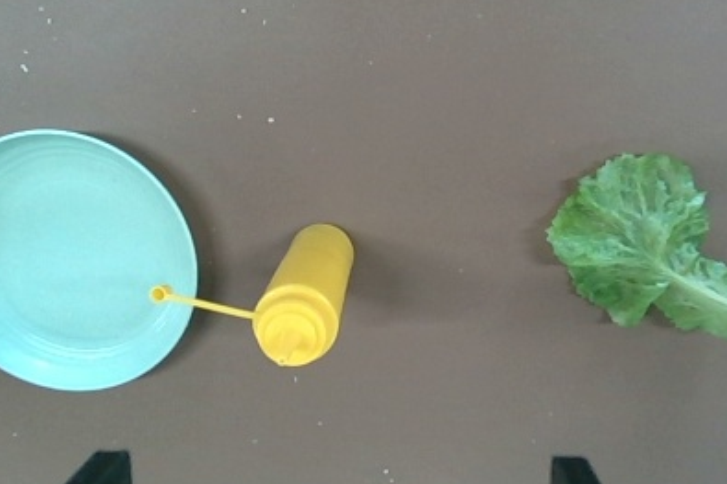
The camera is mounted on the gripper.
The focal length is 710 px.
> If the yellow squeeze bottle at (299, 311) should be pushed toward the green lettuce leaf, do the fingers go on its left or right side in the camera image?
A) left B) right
A)
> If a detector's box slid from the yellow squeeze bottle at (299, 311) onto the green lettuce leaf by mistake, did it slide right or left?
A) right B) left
A)
